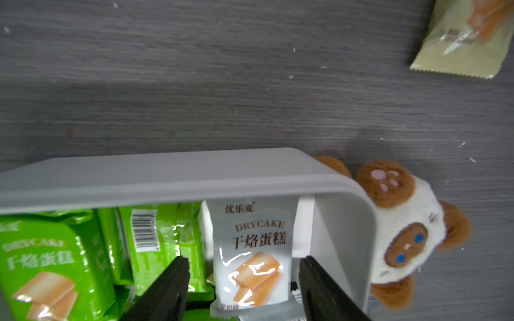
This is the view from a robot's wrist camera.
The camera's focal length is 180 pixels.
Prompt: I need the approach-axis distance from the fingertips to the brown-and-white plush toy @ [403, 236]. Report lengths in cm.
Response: 1.4 cm

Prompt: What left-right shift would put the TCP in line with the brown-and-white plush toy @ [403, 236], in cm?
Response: right 8.9 cm

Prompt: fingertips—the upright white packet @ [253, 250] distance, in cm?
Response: 0.7 cm

